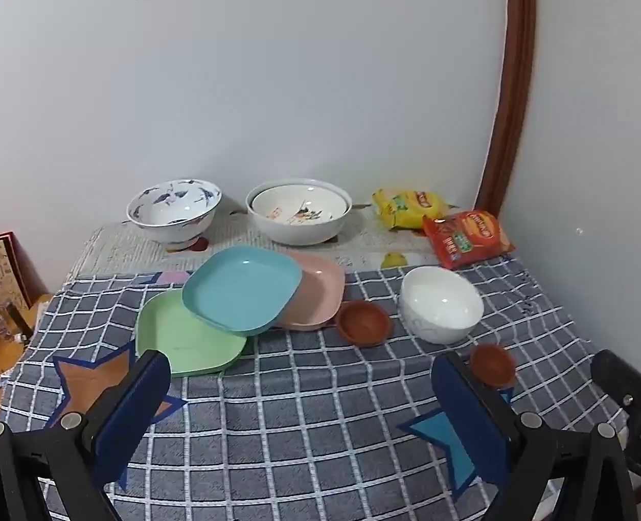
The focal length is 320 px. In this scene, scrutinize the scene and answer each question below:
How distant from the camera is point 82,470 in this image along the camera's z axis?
0.137 feet

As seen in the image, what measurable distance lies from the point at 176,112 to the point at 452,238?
1.895 ft

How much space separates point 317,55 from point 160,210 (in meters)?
0.443

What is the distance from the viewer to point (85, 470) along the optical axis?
42 millimetres

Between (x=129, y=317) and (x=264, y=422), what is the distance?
9.70 inches

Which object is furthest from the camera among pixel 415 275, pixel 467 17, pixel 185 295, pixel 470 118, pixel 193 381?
pixel 470 118

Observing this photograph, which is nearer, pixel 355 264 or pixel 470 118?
pixel 355 264

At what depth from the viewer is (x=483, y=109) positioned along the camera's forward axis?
2.154 ft

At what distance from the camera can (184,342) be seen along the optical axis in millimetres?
374

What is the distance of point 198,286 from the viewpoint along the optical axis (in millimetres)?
405

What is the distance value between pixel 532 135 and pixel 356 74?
1.508ft

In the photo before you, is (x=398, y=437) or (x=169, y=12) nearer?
(x=398, y=437)

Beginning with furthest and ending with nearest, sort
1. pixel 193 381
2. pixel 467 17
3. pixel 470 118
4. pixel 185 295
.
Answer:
pixel 470 118 > pixel 467 17 > pixel 185 295 > pixel 193 381

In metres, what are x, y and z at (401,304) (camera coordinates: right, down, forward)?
(0.107, 0.059, 0.405)

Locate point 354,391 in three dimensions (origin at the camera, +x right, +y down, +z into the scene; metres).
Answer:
(0.041, 0.151, 0.341)

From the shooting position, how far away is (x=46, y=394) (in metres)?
0.248

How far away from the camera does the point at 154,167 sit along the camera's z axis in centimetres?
56.6

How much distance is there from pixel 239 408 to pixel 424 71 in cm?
71.6

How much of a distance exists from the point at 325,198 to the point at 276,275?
0.895 ft

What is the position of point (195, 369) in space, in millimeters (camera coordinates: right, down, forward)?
(-139, 123, 318)

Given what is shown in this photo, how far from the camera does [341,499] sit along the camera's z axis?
0.783 feet

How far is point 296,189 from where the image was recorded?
651 mm

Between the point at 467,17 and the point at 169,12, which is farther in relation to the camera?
the point at 467,17
